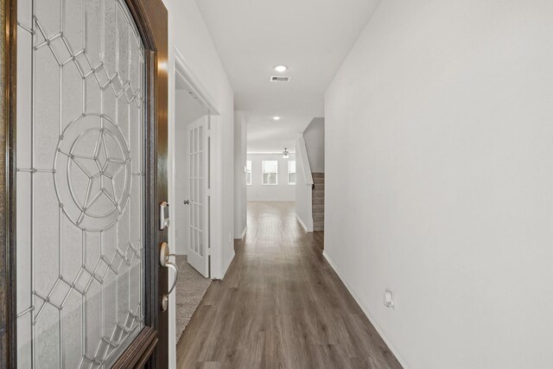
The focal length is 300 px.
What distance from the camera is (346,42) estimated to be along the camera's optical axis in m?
2.96

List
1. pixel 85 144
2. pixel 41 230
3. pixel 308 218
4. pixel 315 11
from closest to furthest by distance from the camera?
1. pixel 41 230
2. pixel 85 144
3. pixel 315 11
4. pixel 308 218

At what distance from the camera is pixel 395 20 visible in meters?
2.04

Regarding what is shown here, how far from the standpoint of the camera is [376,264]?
2387 millimetres

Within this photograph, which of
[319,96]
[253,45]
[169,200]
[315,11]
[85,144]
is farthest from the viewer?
[319,96]

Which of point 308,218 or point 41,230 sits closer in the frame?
point 41,230

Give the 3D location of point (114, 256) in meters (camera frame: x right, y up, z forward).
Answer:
(-0.48, -0.21, 0.89)

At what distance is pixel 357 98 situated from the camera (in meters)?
2.94

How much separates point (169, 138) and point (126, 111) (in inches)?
25.8

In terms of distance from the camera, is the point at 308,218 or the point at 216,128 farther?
the point at 308,218

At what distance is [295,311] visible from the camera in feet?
8.92

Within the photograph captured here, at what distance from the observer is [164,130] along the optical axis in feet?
3.71

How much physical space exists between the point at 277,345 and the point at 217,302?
3.12 feet

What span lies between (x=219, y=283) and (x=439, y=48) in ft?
9.92

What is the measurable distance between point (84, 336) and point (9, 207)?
44 centimetres

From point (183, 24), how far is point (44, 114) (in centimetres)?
163

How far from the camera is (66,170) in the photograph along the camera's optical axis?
2.24ft

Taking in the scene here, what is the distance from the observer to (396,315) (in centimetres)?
202

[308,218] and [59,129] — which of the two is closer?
[59,129]

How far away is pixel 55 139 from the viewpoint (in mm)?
646

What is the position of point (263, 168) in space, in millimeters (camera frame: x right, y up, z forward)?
(-667, 818, 15141)

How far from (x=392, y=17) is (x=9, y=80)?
7.34ft

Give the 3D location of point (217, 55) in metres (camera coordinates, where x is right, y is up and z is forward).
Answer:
(-0.63, 1.36, 3.22)
